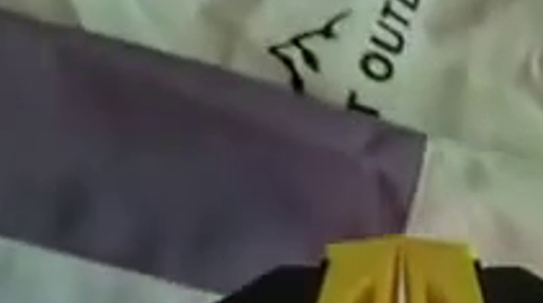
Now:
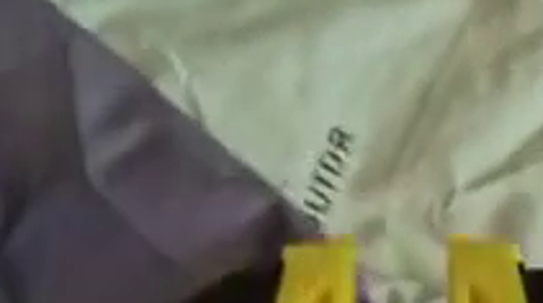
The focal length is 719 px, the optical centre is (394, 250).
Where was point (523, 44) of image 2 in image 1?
out of view
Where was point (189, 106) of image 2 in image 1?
out of view
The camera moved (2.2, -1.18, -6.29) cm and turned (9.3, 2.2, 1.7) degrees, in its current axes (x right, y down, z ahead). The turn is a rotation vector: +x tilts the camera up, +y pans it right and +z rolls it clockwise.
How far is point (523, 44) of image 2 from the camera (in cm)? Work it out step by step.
Same point in image 1: out of view, so can't triangulate
Estimated depth ≈ 38.9 cm
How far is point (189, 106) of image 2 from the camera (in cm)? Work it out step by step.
Same point in image 1: out of view, so can't triangulate
Estimated depth ≈ 33.3 cm
